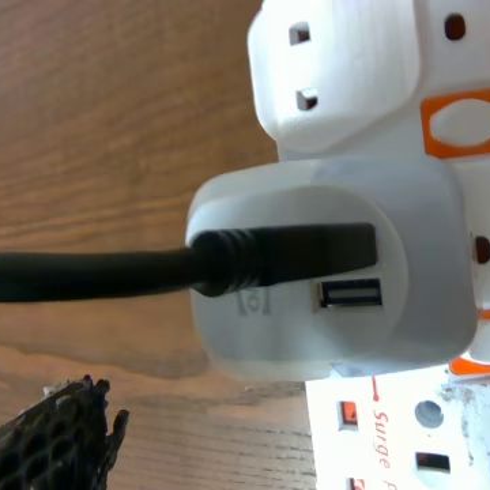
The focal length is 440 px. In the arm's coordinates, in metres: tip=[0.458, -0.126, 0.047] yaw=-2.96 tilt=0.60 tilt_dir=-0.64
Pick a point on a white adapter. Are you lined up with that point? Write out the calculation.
White adapter: pixel (374, 320)
Spot straight below the gripper: (351, 368)
Gap right in the picture ≈ 0.016 m
Gap up in the picture ≈ 0.020 m
Picture right, in the arm's axes = (cos(yaw), sin(yaw)) = (cos(-2.96), sin(-2.96)) = (-0.984, -0.181)
Picture up, in the arm's axes = (-sin(yaw), cos(yaw)) = (0.181, -0.984)
Move = gap right * picture right + gap up * picture up = 0.016 * (-0.984, -0.181) + 0.020 * (0.181, -0.984) = (-0.012, -0.023) m
New position = tip + move = (0.458, -0.126) + (-0.012, -0.023) = (0.446, -0.149) m
Distance to move = sqrt((-0.012)^2 + (-0.023)^2) = 0.026 m
Lined up (within 0.02 m)? 0.026 >= 0.02, so no
